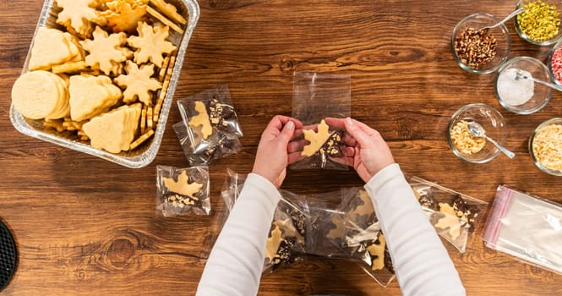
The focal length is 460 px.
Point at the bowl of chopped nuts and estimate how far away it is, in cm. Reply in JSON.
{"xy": [480, 43], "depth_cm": 73.7}
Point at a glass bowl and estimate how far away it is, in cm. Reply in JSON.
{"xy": [495, 32], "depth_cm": 75.1}
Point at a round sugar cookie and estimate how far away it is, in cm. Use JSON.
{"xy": [38, 95], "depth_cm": 60.9}
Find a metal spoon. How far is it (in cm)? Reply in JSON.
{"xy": [482, 134], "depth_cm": 74.4}
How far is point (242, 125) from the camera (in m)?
0.765
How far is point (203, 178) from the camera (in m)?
0.764
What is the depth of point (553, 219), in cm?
76.2
